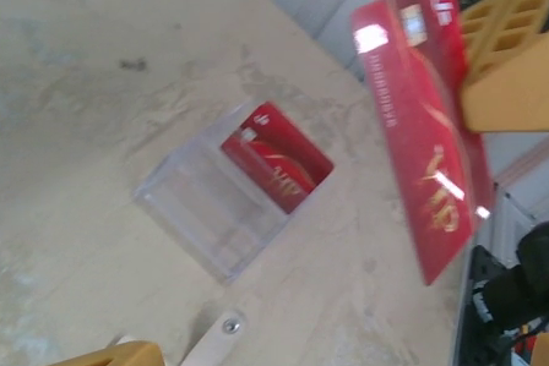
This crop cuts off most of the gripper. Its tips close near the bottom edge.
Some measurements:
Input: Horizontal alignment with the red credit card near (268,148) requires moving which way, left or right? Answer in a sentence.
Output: Pretty sure it's left.
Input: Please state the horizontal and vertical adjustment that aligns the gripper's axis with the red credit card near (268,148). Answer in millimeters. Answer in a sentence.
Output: You'd move 65 mm left and 85 mm down.
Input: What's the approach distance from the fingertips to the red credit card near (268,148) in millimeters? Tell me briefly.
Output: 320 mm in the pointing direction.
